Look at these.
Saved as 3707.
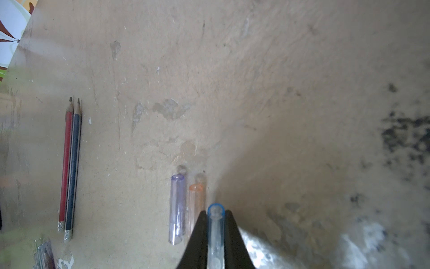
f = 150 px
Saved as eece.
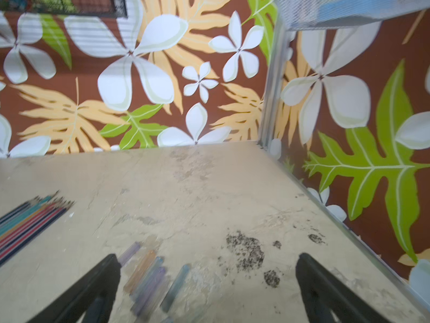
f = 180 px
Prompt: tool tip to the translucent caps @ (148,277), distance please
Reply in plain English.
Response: The gap between the jaw tips and the translucent caps @ (148,277) is about 15 cm.

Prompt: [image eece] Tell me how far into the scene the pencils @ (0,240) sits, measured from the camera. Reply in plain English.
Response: The depth at the pencils @ (0,240) is 25 cm.

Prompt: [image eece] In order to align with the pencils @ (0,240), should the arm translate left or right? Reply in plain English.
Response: To reach the pencils @ (0,240), the hand has to go left.

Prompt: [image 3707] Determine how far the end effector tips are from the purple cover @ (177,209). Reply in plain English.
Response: The purple cover @ (177,209) is located 4 cm from the end effector's fingertips.

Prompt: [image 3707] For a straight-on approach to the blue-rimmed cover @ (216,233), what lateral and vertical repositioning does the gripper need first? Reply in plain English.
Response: Aiming the tool tip at the blue-rimmed cover @ (216,233) without moving forward requires 0 cm to the right and 1 cm down.

